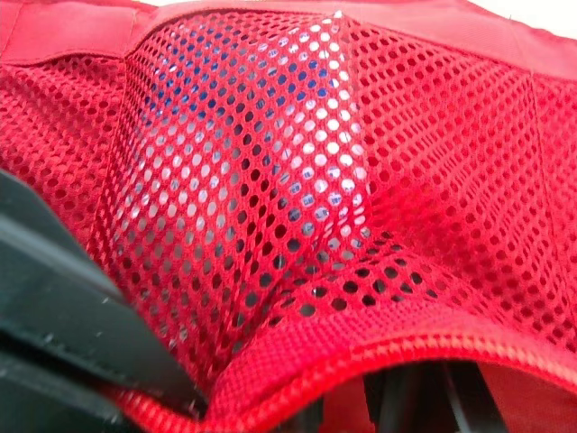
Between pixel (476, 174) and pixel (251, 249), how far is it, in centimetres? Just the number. 6.2
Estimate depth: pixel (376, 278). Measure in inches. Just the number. 2.7
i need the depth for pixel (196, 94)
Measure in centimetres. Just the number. 8.7
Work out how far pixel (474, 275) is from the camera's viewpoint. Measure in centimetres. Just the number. 7.9
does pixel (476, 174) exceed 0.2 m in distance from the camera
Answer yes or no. No.
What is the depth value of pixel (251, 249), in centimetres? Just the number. 7.3
